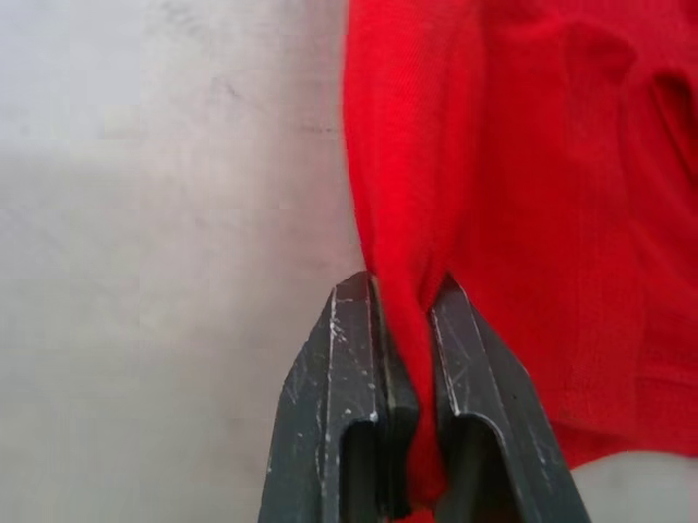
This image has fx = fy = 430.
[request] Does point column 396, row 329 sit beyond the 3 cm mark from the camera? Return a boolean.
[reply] true
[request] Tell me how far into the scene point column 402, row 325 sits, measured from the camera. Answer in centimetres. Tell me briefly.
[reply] The range from the camera to point column 402, row 325 is 6.7 cm.
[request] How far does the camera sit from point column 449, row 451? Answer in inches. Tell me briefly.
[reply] The camera is separated from point column 449, row 451 by 2.4 in.
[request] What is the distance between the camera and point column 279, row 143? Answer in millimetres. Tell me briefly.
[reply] Measured from the camera, point column 279, row 143 is 100 mm away.
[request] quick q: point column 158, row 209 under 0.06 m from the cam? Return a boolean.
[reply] false
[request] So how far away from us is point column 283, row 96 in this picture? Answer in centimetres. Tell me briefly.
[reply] From where the picture was taken, point column 283, row 96 is about 10.2 cm away.
